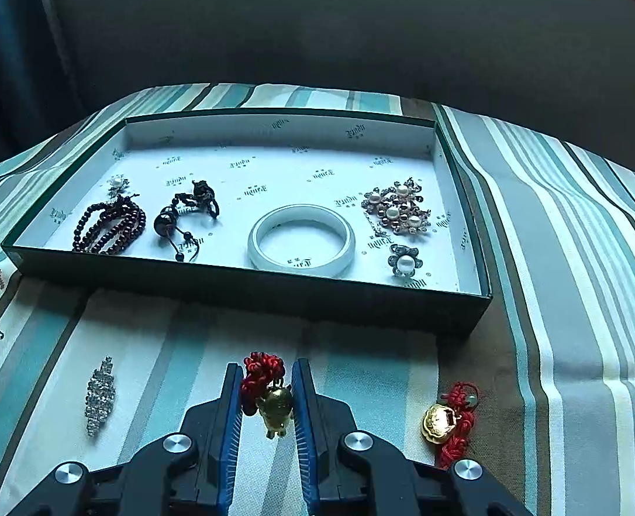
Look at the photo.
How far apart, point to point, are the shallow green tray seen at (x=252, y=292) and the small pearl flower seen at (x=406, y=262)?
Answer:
9.3 centimetres
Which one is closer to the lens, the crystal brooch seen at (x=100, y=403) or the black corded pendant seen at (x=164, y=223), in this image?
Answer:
The crystal brooch
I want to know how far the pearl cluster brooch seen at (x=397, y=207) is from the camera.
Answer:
25.5 centimetres
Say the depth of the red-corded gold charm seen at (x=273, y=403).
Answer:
10.8 centimetres
